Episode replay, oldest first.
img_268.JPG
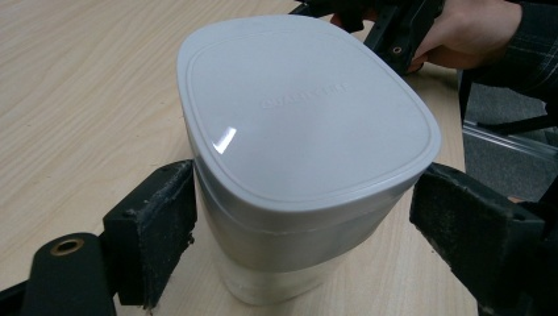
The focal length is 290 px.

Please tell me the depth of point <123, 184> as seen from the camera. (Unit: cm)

19.1 cm

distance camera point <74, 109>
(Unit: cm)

22.6 cm

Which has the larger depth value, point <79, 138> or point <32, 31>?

Point <32, 31>

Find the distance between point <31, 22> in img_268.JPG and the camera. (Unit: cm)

29.1 cm

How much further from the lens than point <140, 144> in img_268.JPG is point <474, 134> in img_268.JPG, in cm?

100.0 cm

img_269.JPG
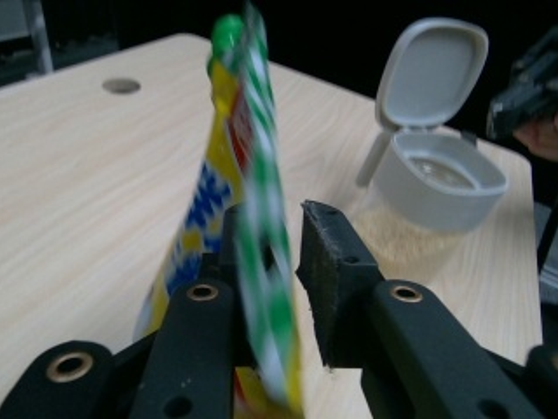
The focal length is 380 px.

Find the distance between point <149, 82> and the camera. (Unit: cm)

50.7 cm

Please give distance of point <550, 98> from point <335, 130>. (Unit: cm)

24.8 cm

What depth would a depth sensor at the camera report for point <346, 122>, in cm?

53.1 cm

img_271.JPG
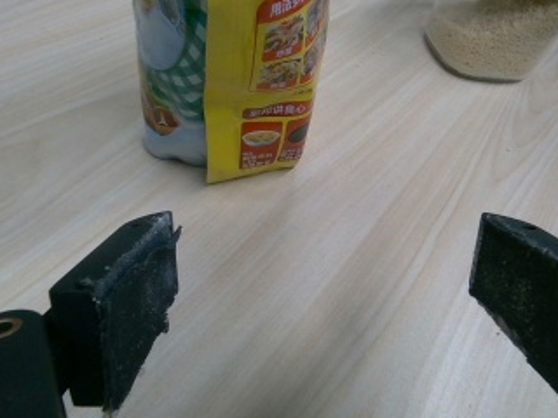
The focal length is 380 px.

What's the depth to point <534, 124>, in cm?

23.7 cm

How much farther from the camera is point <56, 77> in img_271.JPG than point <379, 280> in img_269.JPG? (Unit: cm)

13.1 cm

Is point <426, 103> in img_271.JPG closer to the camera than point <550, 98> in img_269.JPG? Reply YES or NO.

YES

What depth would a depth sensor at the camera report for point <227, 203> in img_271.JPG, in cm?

17.3 cm

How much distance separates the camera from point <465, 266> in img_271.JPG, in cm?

16.8 cm

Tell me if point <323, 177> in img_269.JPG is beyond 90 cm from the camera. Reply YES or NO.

NO

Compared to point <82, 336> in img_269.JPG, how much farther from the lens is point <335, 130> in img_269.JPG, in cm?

28.1 cm

